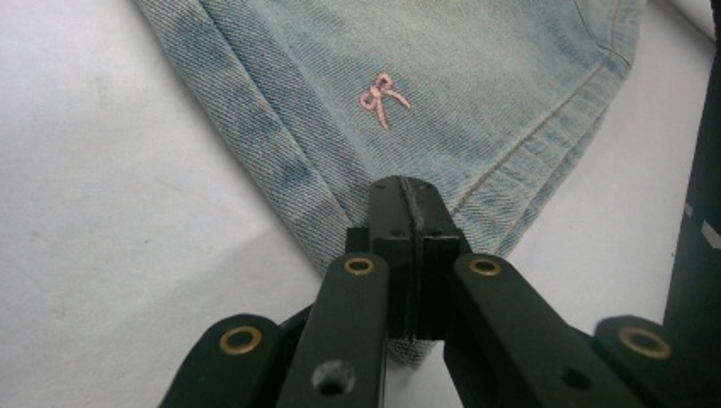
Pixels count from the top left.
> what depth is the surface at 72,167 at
90 millimetres
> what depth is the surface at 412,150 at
112 millimetres
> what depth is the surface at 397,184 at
97 millimetres
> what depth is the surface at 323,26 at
120 millimetres
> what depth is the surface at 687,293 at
151 millimetres
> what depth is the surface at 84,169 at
90 millimetres
